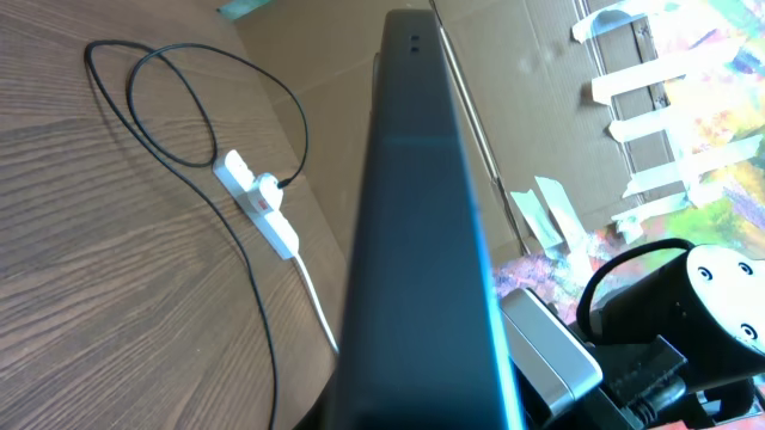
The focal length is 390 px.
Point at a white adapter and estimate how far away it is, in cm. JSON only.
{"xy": [256, 192], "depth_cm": 59.5}
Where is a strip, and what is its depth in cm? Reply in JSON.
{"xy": [713, 54], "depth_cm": 86.5}
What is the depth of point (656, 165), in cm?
93.6
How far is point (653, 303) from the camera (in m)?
0.19
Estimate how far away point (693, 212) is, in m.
0.96
